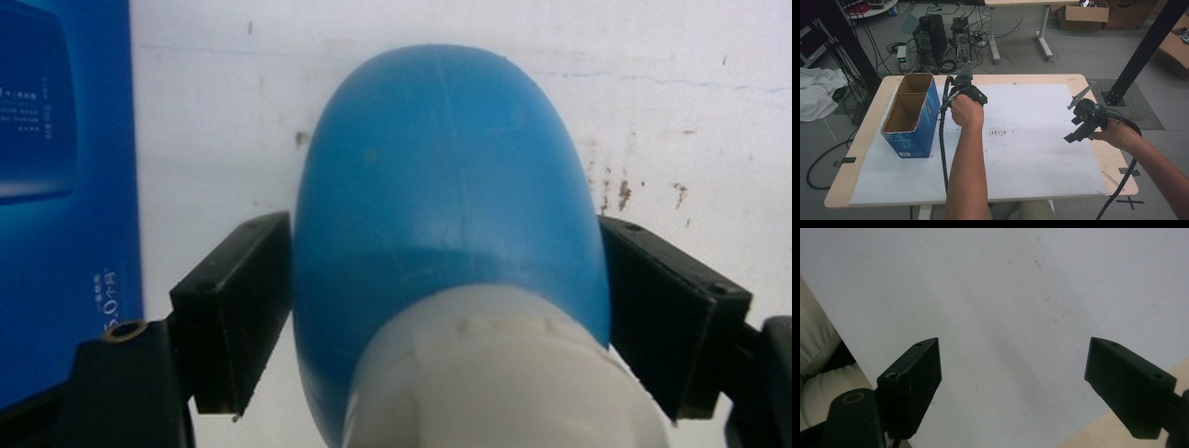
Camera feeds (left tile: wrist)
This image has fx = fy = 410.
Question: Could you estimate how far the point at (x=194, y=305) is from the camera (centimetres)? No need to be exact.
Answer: 7 centimetres.

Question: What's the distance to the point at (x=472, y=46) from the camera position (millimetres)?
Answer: 205 millimetres.

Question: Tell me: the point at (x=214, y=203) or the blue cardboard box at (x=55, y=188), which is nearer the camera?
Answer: The blue cardboard box at (x=55, y=188).

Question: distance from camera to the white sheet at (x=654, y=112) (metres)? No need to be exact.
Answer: 0.22 metres.

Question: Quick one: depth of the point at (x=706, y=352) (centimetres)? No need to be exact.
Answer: 7 centimetres.

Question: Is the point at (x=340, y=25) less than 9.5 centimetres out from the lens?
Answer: No.

